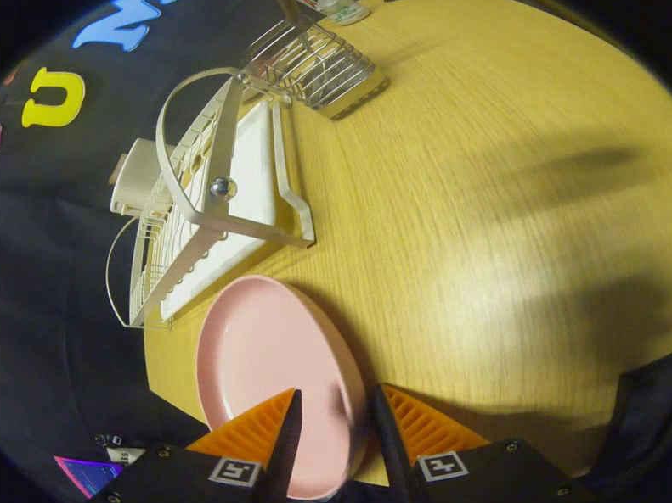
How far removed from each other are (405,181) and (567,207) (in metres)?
0.088

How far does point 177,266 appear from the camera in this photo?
0.582 feet

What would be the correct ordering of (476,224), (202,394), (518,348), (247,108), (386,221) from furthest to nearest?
1. (247,108)
2. (202,394)
3. (386,221)
4. (476,224)
5. (518,348)

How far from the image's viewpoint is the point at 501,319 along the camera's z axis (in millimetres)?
97

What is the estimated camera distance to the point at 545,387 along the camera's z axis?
7.4cm

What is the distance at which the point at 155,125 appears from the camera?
616 millimetres

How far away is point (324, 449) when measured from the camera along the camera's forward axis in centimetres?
13.0

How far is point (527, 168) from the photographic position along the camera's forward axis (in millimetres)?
101

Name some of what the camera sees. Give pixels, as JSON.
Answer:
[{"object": "pink plate", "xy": [268, 365]}, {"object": "wire basket", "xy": [312, 65]}]

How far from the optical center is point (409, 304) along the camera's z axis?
12.9cm

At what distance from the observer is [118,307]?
2.658ft

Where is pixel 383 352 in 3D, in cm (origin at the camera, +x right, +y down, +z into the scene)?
(2.5, 5.9, 13.2)

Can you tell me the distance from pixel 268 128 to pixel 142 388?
1.093m

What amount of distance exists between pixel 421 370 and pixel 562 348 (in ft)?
0.220

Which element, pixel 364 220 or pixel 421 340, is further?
pixel 364 220

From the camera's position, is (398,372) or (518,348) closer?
(518,348)

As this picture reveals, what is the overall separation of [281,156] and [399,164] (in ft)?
0.404

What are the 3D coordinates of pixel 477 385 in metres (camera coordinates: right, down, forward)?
(0.062, 0.064, 0.095)
